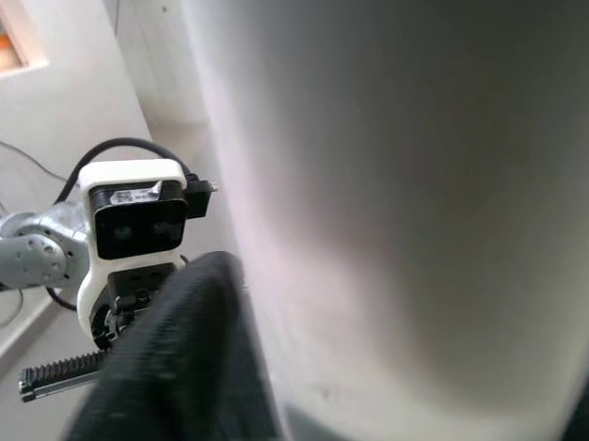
Operator: Which of pixel x=96, y=243 or pixel x=355, y=154 is the shorter distance from the camera?
Robot: pixel x=355, y=154
Operator: Quick one: depth of pixel x=359, y=105? Use centimetres. Leave out the unit.
Robot: 9.3
Operator: distance from camera to pixel x=451, y=16? Use centimetres. Leave out the unit.
Robot: 7.9
